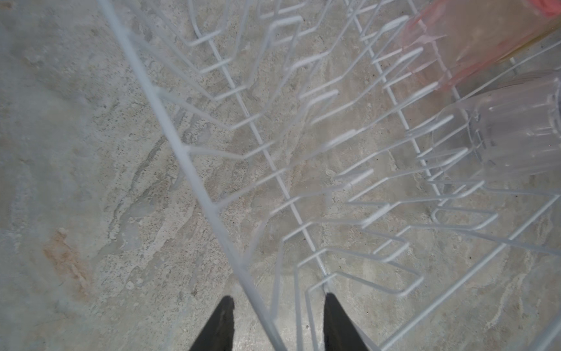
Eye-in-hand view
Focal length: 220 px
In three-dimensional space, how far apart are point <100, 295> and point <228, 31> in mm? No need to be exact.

248 millimetres

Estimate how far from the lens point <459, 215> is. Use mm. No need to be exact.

267 millimetres

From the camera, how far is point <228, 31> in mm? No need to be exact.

221 millimetres

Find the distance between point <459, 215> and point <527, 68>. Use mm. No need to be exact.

243 millimetres

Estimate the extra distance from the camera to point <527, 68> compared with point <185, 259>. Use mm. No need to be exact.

143 millimetres

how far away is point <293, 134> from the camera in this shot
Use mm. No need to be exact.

225 millimetres

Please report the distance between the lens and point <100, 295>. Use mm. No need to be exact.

167 millimetres

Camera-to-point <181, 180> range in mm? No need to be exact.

193 millimetres

